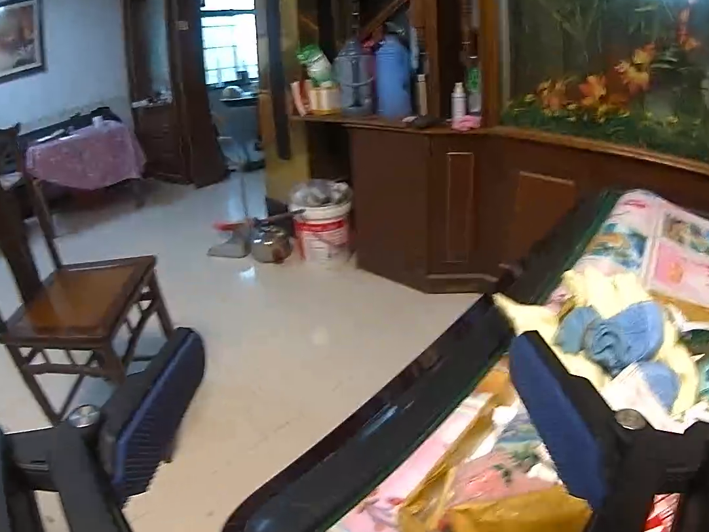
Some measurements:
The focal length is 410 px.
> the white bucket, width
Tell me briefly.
About 10.5 in, judging by the image.
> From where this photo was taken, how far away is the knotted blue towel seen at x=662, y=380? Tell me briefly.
Around 8.0 in.
